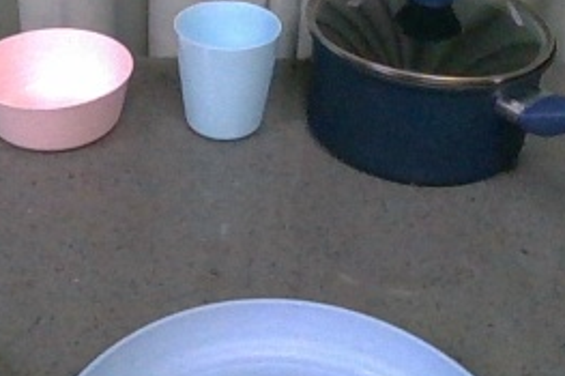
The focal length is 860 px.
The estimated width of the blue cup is 6.3cm.
